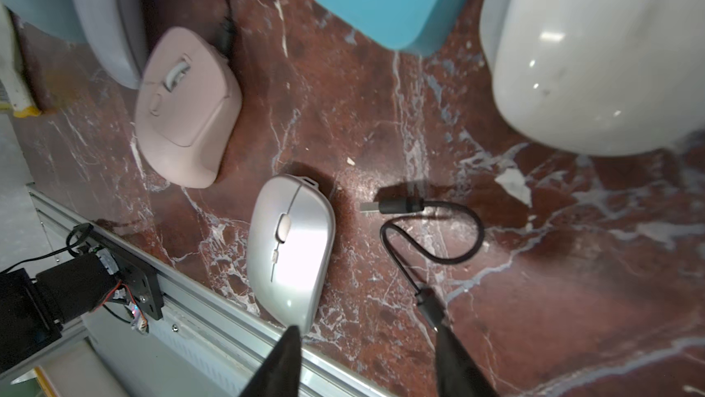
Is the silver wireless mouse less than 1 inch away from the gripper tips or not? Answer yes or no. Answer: no
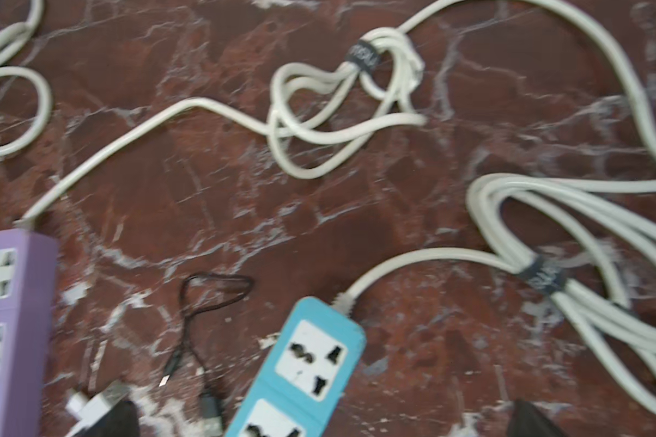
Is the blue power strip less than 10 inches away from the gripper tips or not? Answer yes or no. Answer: yes
